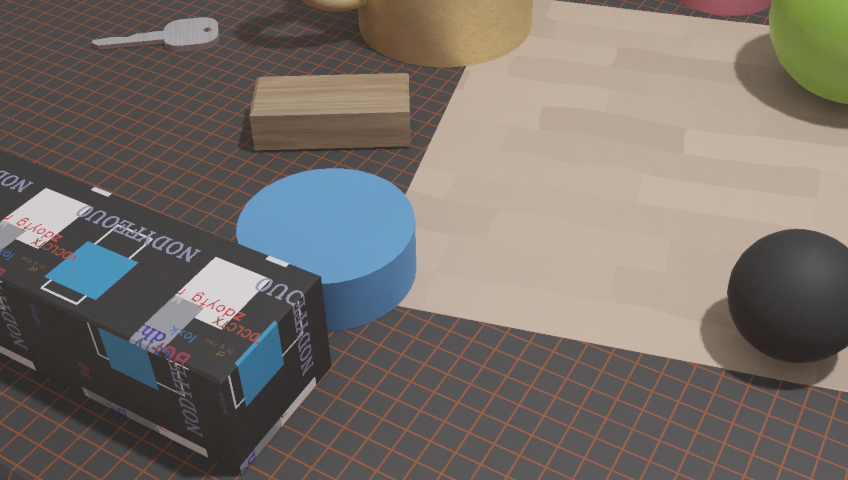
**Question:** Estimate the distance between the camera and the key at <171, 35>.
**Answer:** 446 mm

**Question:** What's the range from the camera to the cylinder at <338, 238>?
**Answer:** 310 mm

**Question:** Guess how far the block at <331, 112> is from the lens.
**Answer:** 370 mm

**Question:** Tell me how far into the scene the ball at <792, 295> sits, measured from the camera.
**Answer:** 271 mm

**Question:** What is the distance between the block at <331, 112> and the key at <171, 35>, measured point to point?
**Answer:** 120 mm

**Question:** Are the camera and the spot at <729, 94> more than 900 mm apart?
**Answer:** no

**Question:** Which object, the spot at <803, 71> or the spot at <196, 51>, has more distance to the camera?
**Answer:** the spot at <196, 51>

